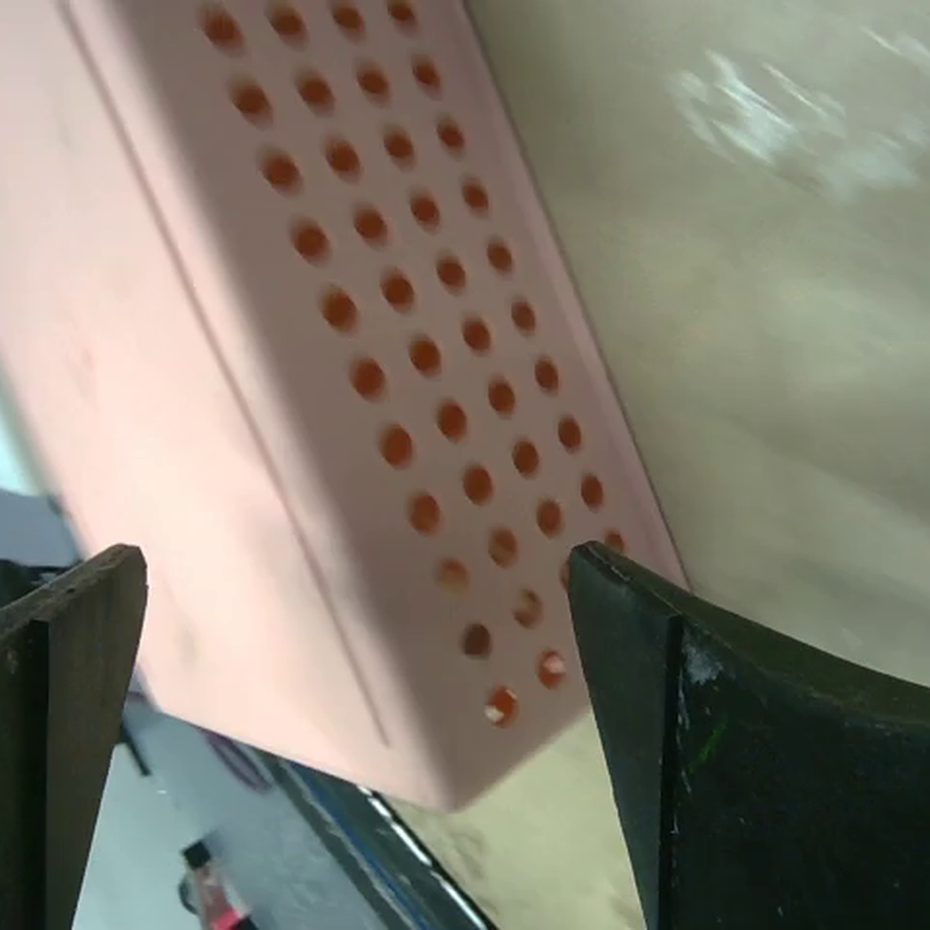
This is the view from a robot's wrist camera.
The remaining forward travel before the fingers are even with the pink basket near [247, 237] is 41 mm.
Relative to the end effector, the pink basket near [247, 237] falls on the left.
